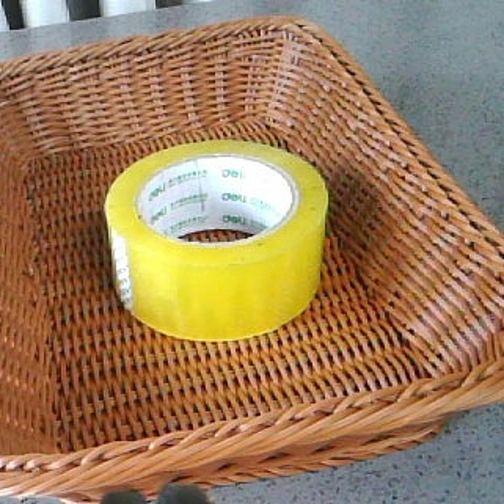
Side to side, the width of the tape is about 101 millimeters.
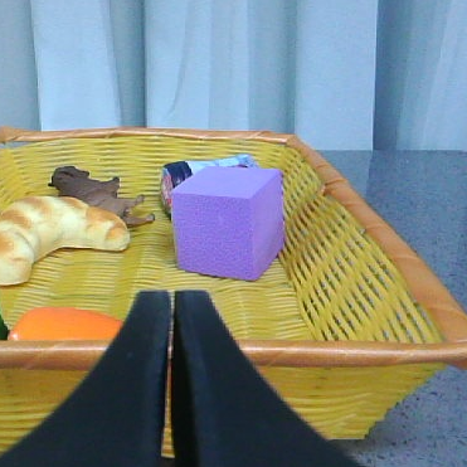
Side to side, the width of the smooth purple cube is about 81 millimeters.
